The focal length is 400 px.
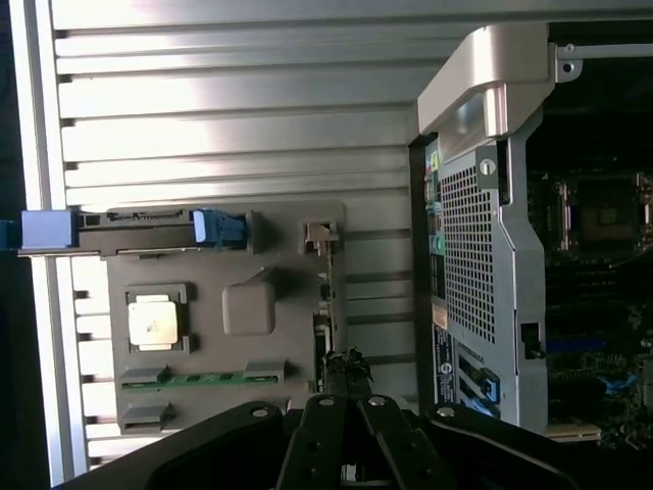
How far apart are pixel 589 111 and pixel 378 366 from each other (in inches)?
11.77

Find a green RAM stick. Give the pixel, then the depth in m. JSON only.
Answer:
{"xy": [203, 378], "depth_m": 0.356}

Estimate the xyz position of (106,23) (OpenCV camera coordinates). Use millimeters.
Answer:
(-202, -209, 367)

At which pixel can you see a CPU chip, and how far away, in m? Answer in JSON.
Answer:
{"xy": [154, 319], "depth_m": 0.352}

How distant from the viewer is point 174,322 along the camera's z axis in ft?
1.16

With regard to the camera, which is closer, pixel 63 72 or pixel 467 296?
pixel 467 296

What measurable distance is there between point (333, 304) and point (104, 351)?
234 mm

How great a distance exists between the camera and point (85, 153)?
369 mm

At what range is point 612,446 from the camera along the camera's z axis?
0.36 metres

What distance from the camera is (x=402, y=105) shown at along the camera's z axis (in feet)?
1.22

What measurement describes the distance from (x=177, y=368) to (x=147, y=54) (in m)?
0.29

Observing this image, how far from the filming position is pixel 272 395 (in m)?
0.37

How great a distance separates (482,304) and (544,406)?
67 mm

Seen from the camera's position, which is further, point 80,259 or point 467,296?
point 80,259

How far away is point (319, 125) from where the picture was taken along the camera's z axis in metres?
0.37

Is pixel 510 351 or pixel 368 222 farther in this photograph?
pixel 368 222

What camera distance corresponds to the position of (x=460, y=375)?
35.3 centimetres

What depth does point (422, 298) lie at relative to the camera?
1.189ft

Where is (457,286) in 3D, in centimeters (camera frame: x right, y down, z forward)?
(9.8, 2.7, 29.8)
